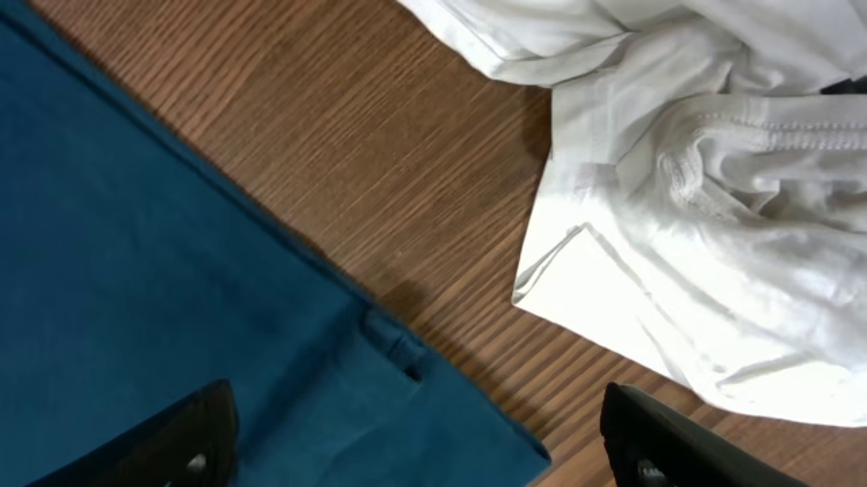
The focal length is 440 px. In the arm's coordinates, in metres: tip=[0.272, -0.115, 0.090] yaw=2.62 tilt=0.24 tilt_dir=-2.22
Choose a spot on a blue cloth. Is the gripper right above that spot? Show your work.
Blue cloth: pixel (167, 296)
Spot straight below the gripper: (423, 277)
Offset right in the picture ≈ -0.115 m
Offset up in the picture ≈ -0.010 m
Picture right, in the arm's axes = (cos(yaw), sin(yaw)) = (cos(2.62), sin(2.62)) = (-0.867, 0.498)
Picture up, in the arm's axes = (-sin(yaw), cos(yaw)) = (-0.498, -0.867)
Move = offset right × picture right + offset up × picture up = -0.115 × (-0.867, 0.498) + (-0.010) × (-0.498, -0.867) = (0.105, -0.049) m
Goal = tip + move = (0.272, -0.115) + (0.105, -0.049) = (0.377, -0.164) m
Length of the move = √(0.105² + (-0.049)²) = 0.116 m
Lined up (within 0.02 m)? 0.116 ≥ 0.02, so no
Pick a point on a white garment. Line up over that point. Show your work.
White garment: pixel (694, 254)
Spot straight below the gripper: (423, 277)
Offset right in the picture ≈ 0.110 m
Offset up in the picture ≈ 0.014 m
Picture right, in the arm's axes = (cos(yaw), sin(yaw)) = (cos(2.62), sin(2.62)) = (-0.867, 0.498)
Picture up, in the arm's axes = (-sin(yaw), cos(yaw)) = (-0.498, -0.867)
Move = offset right × picture right + offset up × picture up = 0.110 × (-0.867, 0.498) + 0.014 × (-0.498, -0.867) = (-0.102, 0.043) m
Goal = tip + move = (0.272, -0.115) + (-0.102, 0.043) = (0.170, -0.072) m
Length of the move = √((-0.102)² + 0.043²) = 0.111 m
Already lined up (within 0.02 m)? 0.111 ≥ 0.02, so no
